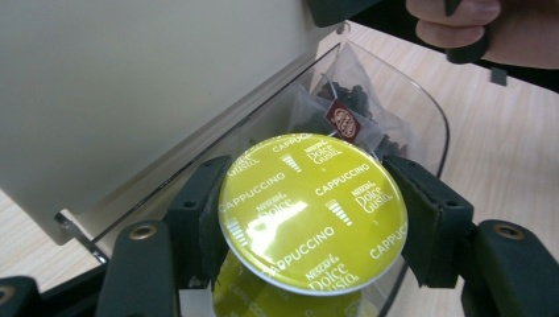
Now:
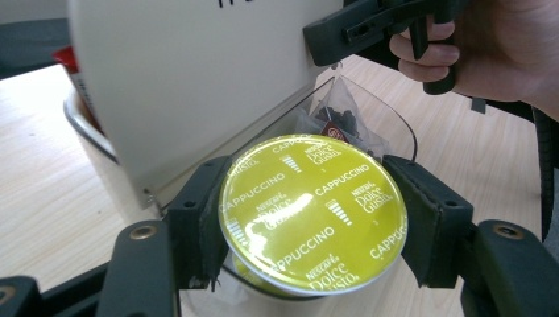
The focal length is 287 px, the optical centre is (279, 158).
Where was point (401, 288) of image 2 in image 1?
[420, 294]
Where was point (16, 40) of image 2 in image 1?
out of view
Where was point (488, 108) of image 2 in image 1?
[509, 80]
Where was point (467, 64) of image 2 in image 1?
[506, 22]
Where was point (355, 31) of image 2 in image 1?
out of view
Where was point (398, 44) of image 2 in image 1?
[420, 0]
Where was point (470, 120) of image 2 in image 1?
[489, 94]
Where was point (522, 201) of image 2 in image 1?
[555, 185]
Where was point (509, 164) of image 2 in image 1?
[537, 143]
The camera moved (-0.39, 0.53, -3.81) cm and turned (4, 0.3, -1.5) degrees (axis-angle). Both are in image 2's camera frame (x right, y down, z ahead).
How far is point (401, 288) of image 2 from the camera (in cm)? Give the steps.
In image 1: (420, 294)
Lens distortion: small
Corrected for the turn = (420, 294) rotated by (-4, -0.3, 1.5) degrees = (419, 323)
Parallax in y = 323 - 288 = 35 px
Pixels from centre = 323 - 158 = 165 px
Depth = (focal length · move down - pixels from centre · move ahead) / parallax = (287 · 0.53 - 165 · (-3.81)) / 35 = (152.11 - (-628.65)) / 35 = 780.76 / 35 = 22.3 cm
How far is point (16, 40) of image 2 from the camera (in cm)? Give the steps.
In image 1: out of view, so can't triangulate
Estimated depth ≈ 91.4 cm
